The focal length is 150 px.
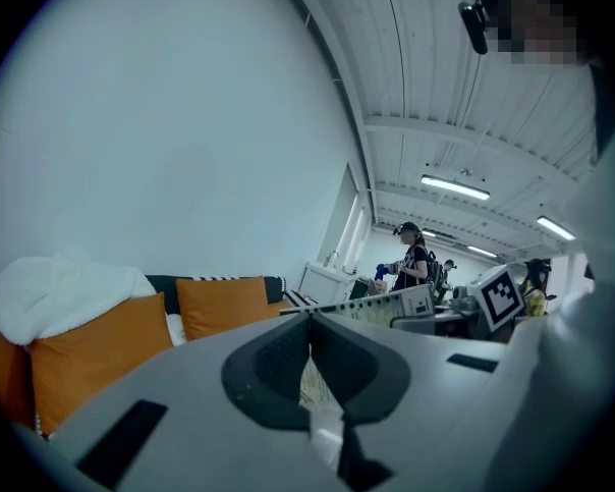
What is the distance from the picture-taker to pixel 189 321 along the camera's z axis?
508mm

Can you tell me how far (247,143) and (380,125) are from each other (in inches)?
70.06

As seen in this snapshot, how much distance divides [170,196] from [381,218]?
4961mm

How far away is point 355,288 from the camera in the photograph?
8.806 ft

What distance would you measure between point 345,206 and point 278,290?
2222 millimetres

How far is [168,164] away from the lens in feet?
1.435

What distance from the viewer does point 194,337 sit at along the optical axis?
0.495 m

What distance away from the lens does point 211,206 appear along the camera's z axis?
0.670 meters

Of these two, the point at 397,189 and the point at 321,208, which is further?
the point at 397,189

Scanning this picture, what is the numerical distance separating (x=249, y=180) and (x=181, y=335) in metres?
0.846

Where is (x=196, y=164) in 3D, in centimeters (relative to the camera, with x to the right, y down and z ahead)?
(-49.3, -35.7, 53.8)

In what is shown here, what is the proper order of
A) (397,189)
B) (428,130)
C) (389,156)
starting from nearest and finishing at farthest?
1. (428,130)
2. (389,156)
3. (397,189)

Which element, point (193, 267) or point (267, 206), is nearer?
point (193, 267)

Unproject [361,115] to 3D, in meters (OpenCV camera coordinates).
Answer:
(0.681, -1.601, 1.482)

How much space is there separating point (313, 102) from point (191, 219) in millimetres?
1336

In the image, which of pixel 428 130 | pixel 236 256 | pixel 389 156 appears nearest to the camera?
pixel 236 256

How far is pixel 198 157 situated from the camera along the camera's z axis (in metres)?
0.532

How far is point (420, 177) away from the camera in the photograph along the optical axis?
7.917 feet

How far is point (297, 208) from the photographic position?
4.245 feet

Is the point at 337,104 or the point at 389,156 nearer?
the point at 337,104

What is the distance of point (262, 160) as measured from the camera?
0.842 m

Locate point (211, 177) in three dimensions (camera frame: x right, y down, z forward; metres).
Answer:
(-0.460, -0.324, 0.623)

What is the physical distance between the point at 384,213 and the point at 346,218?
6.508 feet
